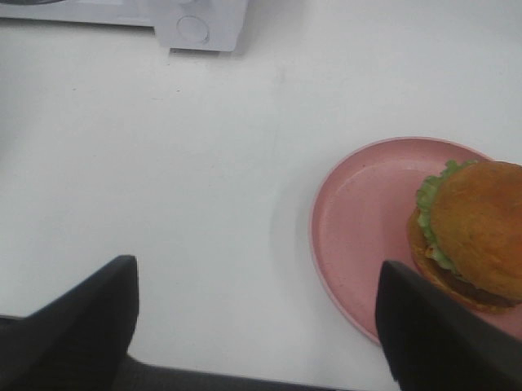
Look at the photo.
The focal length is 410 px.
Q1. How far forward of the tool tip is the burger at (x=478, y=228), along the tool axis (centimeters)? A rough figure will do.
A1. Something like 16 centimeters.

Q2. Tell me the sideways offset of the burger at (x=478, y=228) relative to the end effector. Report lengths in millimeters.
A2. Close to 159 millimeters to the right.

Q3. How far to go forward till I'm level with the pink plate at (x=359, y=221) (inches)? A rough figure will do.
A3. Roughly 9 inches.

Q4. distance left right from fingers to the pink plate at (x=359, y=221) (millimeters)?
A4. Roughly 97 millimeters to the right for the pink plate at (x=359, y=221).

